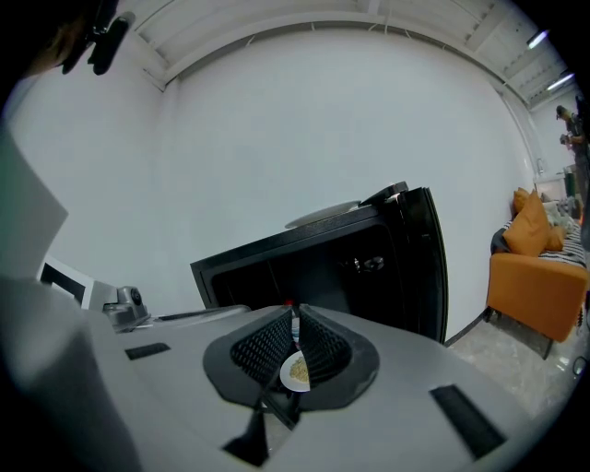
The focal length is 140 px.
what is distance of the spot at <405, 130> to the camera
Answer in a sentence. Answer: The distance between the lens and the spot at <405, 130> is 19 inches.
Quick one: depth of the spot at <228, 139>? Answer in a sentence. Answer: In camera coordinates, the spot at <228, 139> has a depth of 23 inches.
Camera distance of the spot at <213, 236>? Answer in a sentence. Answer: The spot at <213, 236> has a depth from the camera of 23 inches.
What depth would a depth sensor at the camera report for the spot at <215, 206>? Answer in a sentence. Answer: Measured from the camera, the spot at <215, 206> is 23 inches away.
